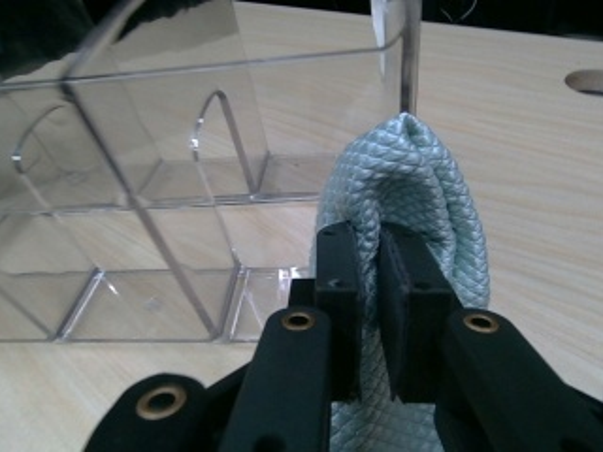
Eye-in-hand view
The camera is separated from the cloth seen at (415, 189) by 9.5 centimeters.
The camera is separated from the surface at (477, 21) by 171.4 centimeters.
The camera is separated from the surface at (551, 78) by 31.9 centimeters.
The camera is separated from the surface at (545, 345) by 15.9 centimeters.
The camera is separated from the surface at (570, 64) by 33.2 centimeters.
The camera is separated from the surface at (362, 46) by 42.8 centimeters.
